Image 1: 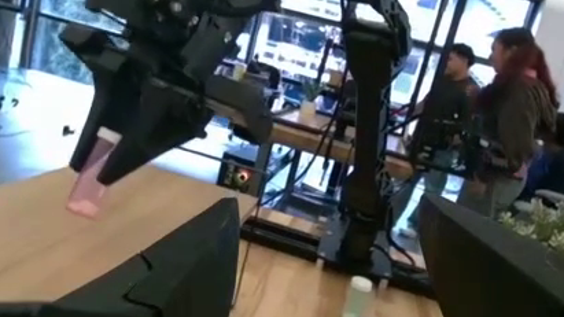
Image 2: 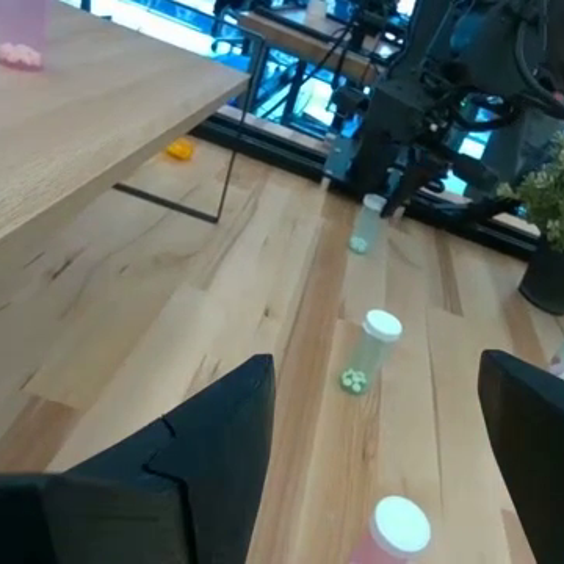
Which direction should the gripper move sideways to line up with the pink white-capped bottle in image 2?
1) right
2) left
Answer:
2
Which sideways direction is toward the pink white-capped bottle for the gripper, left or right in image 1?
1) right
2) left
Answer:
2
